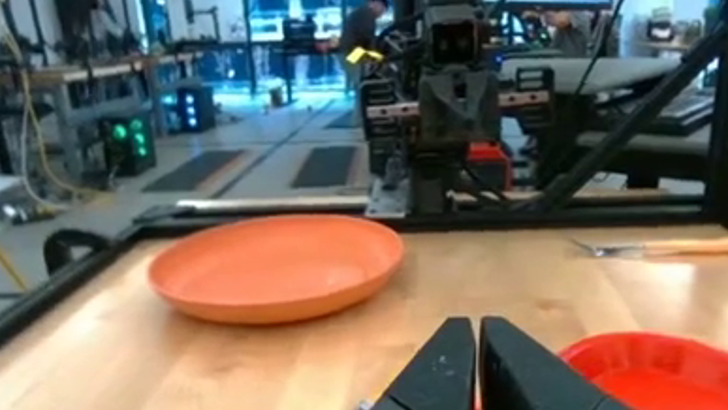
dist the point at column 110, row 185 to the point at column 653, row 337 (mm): 4951
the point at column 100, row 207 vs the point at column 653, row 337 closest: point at column 653, row 337
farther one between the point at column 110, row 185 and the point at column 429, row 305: point at column 110, row 185
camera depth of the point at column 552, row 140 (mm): 1001
